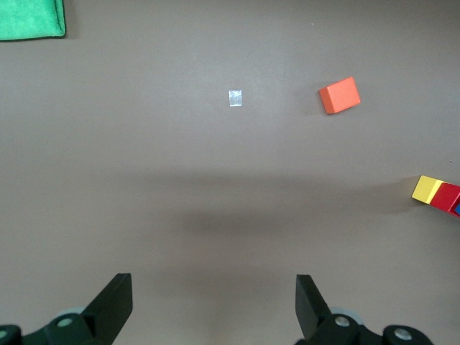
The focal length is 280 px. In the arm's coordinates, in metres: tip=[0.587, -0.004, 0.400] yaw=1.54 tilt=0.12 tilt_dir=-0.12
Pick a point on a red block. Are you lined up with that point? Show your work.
Red block: pixel (339, 96)
Spot straight below the gripper: (229, 165)
Offset right in the picture ≈ 0.199 m
Offset up in the picture ≈ 0.127 m
Picture right, in the arm's axes = (cos(yaw), sin(yaw)) = (cos(1.54), sin(1.54)) = (0.031, 1.000)
Picture up, in the arm's axes = (-sin(yaw), cos(yaw)) = (-1.000, 0.031)
Move = offset right * picture right + offset up * picture up = 0.199 * (0.031, 1.000) + 0.127 * (-1.000, 0.031) = (-0.121, 0.203) m
New position = tip + move = (0.587, -0.004) + (-0.121, 0.203) = (0.466, 0.199) m
Length of the move = sqrt((-0.121)^2 + 0.203^2) = 0.236 m
Lined up (within 0.02 m)? 0.236 >= 0.02, so no
